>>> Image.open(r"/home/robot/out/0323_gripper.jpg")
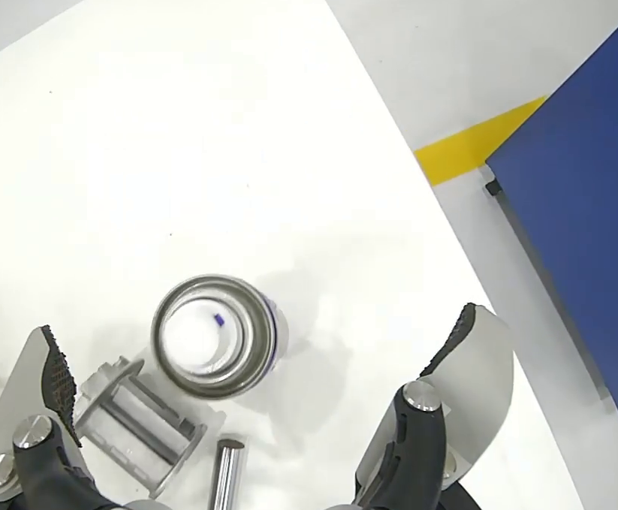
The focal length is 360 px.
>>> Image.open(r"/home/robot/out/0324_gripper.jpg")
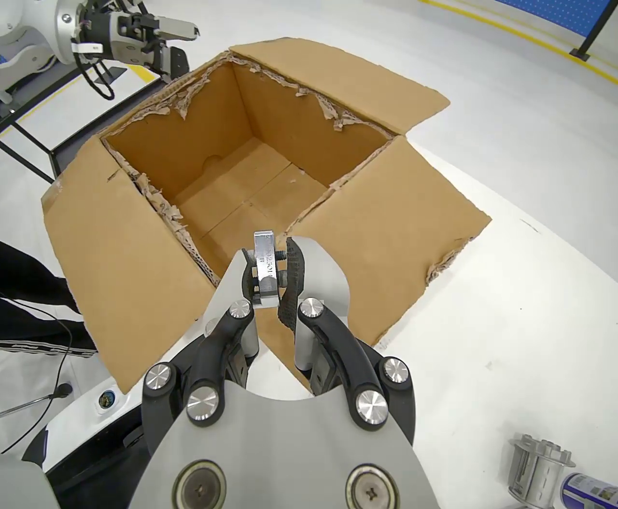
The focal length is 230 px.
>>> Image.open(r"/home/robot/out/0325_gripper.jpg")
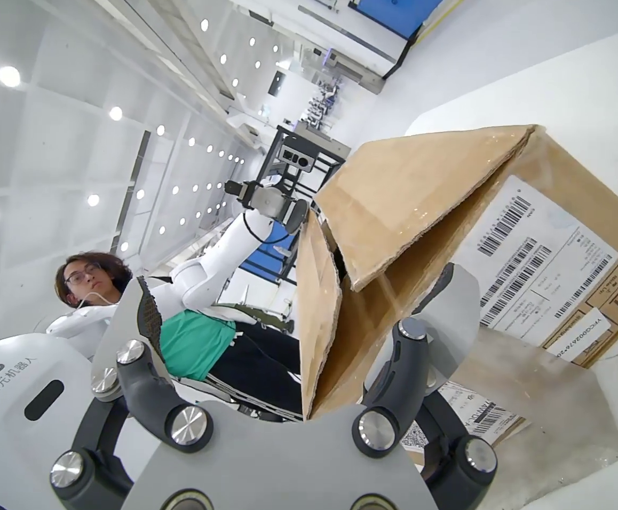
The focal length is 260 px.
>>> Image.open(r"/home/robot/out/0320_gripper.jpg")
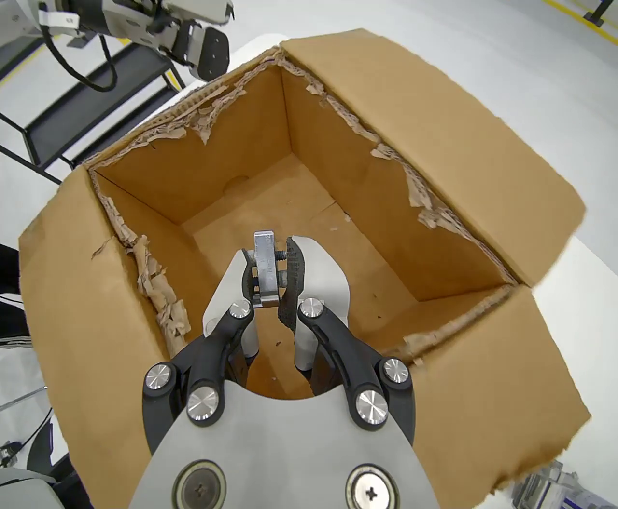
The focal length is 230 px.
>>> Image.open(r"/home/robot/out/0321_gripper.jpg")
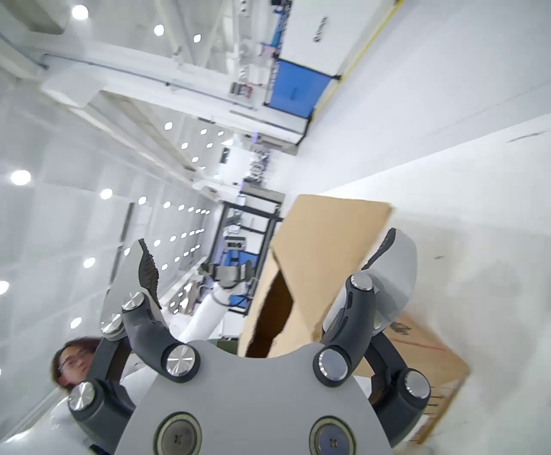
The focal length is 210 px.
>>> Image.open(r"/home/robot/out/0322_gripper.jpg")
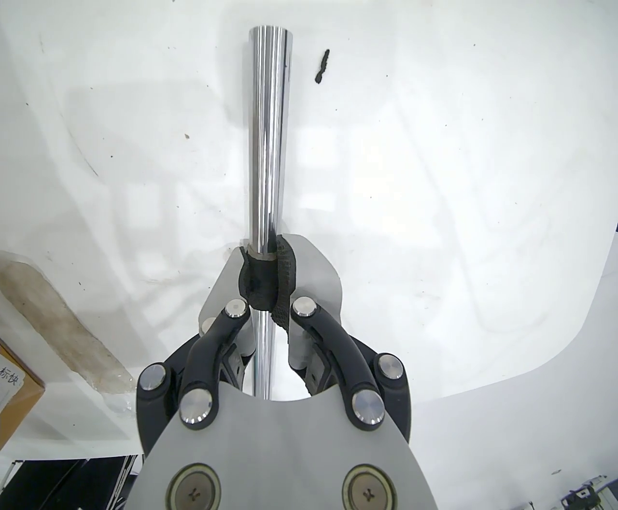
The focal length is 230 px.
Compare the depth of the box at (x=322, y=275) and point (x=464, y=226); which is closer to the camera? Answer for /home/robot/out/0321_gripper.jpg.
The box at (x=322, y=275).
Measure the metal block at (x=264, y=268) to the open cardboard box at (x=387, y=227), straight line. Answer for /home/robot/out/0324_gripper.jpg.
13.8 centimeters.
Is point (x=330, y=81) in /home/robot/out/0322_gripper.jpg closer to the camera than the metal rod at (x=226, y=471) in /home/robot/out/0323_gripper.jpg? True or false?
True.
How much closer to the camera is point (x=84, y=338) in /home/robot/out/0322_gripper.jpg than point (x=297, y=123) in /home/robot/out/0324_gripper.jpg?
19.3 centimeters.
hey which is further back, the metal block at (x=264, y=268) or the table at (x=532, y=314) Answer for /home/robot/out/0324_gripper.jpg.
The table.
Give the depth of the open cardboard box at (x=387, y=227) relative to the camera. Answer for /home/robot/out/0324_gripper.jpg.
20.9 centimeters.
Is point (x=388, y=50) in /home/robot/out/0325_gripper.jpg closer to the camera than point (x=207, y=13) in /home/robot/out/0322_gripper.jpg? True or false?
False.
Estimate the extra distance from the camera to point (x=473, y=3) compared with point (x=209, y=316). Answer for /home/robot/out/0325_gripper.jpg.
124.4 centimeters.
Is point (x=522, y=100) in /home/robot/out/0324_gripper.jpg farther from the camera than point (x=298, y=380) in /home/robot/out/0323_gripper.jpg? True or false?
True.
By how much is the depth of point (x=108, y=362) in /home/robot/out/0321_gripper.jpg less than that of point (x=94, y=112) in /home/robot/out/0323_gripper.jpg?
16.6 centimeters.
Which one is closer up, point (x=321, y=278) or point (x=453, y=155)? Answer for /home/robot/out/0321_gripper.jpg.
Point (x=321, y=278).
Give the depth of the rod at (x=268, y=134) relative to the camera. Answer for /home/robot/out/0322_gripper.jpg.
9.7 centimeters.
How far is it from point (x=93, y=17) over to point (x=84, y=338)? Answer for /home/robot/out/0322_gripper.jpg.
18.3 centimeters.
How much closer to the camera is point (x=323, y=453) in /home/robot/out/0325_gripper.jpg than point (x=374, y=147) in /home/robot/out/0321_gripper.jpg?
166.4 centimeters.
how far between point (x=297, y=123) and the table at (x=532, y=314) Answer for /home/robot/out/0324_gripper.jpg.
42.9 centimeters.
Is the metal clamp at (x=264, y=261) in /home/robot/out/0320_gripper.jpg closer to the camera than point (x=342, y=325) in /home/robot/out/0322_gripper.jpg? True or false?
True.
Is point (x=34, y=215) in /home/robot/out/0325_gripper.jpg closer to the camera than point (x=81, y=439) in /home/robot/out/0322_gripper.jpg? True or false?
False.
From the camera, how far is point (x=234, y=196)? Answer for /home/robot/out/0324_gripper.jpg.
42.4 centimeters.
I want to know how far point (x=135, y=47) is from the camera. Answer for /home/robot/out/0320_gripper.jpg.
108.5 centimeters.
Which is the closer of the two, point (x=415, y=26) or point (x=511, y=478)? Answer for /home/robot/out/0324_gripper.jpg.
Point (x=511, y=478).
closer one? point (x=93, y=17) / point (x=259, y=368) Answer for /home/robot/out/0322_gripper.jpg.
Point (x=93, y=17).
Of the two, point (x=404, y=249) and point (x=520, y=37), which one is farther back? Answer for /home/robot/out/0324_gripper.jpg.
Point (x=520, y=37).
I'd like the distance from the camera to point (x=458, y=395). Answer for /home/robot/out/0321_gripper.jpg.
16.7 centimeters.
